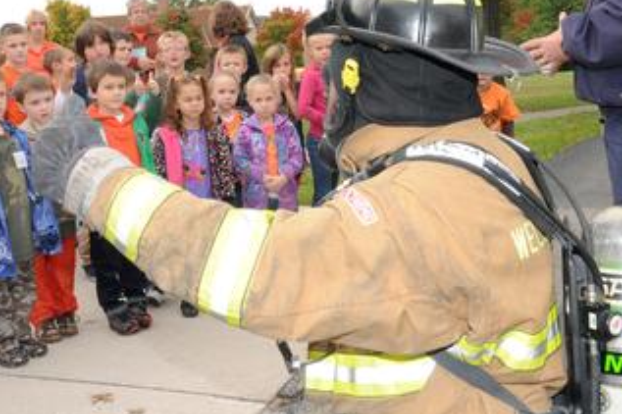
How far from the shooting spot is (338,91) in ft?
6.46

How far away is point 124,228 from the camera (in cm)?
161

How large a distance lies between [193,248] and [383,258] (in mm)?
311

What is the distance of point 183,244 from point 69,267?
4.01 meters

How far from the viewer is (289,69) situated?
7675 millimetres

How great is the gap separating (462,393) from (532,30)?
261ft

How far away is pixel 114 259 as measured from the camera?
547cm

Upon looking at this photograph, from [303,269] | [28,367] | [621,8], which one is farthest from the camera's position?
[28,367]

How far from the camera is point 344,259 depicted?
153 cm

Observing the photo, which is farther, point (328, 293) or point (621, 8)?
point (621, 8)

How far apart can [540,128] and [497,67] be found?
14.1 m

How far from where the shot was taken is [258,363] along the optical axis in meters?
4.79

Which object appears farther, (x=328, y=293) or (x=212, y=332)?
(x=212, y=332)

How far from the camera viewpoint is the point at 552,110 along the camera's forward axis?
2006cm

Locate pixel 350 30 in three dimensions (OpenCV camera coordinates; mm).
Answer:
(79, -356, 1869)

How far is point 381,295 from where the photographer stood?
1538 millimetres

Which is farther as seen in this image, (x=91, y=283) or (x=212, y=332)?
(x=91, y=283)

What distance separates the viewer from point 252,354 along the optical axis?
16.2 feet

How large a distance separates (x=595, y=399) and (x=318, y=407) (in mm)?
641

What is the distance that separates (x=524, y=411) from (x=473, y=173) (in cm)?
45

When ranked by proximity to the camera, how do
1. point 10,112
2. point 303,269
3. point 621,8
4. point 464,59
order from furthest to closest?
point 10,112
point 621,8
point 464,59
point 303,269

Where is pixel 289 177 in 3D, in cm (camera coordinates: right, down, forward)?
(-14, -19, 602)

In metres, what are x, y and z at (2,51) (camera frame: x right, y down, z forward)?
(-2.28, -1.15, 6.87)
